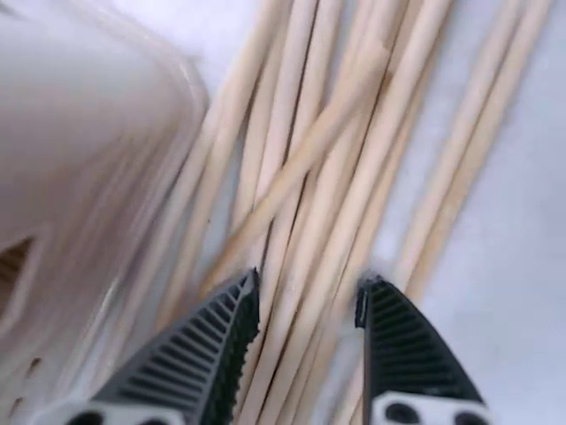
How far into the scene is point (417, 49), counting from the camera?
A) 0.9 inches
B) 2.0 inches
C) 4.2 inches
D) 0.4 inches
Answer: C
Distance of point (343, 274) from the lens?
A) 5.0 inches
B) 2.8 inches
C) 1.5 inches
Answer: A
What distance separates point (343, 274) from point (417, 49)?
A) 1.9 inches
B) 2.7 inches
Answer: B
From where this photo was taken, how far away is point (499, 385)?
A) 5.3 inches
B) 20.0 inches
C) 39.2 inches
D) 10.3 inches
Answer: A
